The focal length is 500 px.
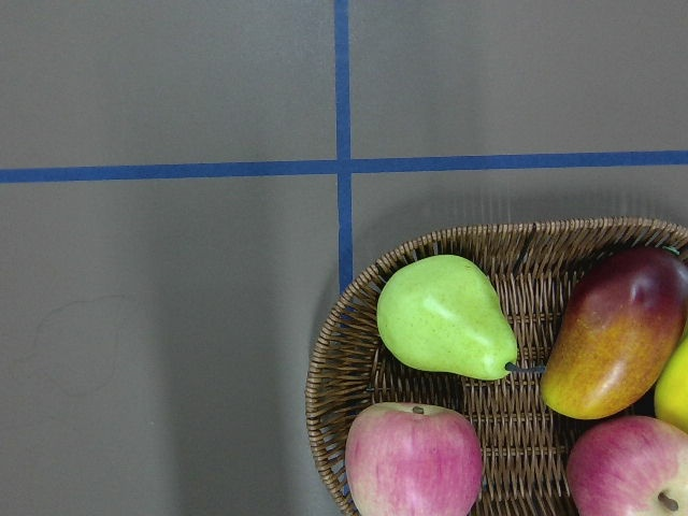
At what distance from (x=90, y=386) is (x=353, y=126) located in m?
0.27

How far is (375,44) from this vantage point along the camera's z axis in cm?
35.6

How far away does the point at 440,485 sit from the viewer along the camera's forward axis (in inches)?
10.74

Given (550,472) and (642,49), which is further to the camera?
(642,49)

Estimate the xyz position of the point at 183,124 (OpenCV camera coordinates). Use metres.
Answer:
(-0.117, -0.096, 0.359)

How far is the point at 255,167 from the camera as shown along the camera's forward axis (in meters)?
0.36

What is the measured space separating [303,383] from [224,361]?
60mm

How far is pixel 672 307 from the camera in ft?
0.95

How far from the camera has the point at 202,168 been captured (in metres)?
0.36

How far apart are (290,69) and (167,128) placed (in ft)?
0.33

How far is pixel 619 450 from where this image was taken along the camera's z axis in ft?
0.93

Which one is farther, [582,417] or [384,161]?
[384,161]

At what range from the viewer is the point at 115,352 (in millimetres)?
364

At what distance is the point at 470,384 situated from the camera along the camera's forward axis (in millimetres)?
344

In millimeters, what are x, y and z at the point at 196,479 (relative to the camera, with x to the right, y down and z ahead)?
(-110, 166, 366)

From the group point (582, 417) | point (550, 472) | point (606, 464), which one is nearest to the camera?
point (606, 464)

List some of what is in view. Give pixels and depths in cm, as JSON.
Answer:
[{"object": "green pear", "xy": [446, 316], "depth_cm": 29.1}]

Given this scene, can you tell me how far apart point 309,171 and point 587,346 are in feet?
0.71
